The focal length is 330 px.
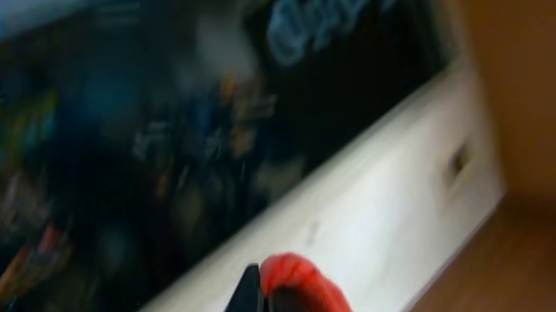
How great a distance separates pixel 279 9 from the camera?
0.58 m

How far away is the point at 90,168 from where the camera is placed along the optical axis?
1.519 ft

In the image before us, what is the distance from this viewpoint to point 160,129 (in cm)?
50.3

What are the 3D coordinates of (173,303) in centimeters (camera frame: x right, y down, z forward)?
(-16.3, 23.0, 50.0)

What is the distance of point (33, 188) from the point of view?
1.420 feet

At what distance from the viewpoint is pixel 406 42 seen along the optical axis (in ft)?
2.42

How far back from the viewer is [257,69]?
569mm

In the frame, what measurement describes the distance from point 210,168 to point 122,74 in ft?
0.64

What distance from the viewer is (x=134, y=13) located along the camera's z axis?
47.1 centimetres

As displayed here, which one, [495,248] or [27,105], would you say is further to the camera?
[495,248]

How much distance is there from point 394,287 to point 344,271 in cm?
16.5

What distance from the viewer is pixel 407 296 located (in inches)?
29.57

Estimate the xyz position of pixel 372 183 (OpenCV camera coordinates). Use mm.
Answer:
(189, 55, 663)

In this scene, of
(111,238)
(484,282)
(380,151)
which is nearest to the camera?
(111,238)

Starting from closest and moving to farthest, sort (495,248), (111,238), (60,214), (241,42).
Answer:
(60,214) < (111,238) < (241,42) < (495,248)

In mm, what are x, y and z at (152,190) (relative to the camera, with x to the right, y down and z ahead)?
(-196, 54, 505)

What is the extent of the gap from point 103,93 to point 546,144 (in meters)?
0.94

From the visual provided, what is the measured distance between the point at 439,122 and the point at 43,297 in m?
0.81

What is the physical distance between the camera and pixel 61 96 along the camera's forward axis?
17.22 inches

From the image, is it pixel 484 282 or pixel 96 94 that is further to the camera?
pixel 484 282

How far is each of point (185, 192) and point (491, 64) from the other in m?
0.74
